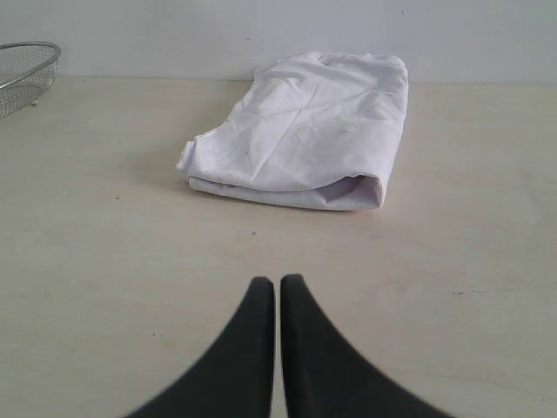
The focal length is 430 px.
How far off is point (441,47) from whoever took this picture? Roughly is fine.
23 in

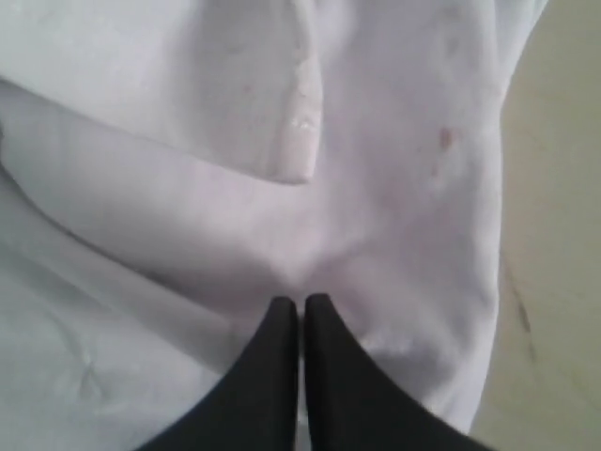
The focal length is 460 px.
How far off is point (254,379) from whoever took this picture? Roughly is fine.
3 in

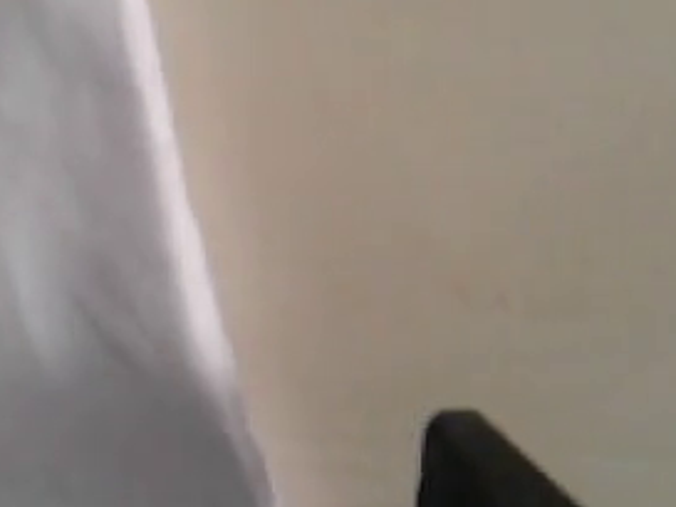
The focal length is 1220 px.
How far off is point (627,307) from whoever took this picture? Roughly is fine.
5 in

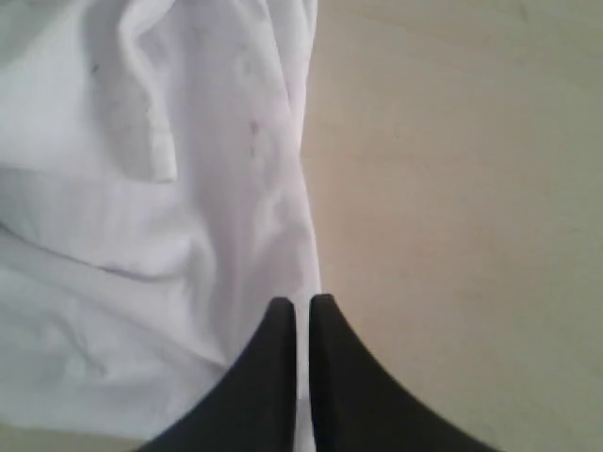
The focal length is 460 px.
How far off is point (484,347) from whoever took this picture? Roughly is fine.
7 in

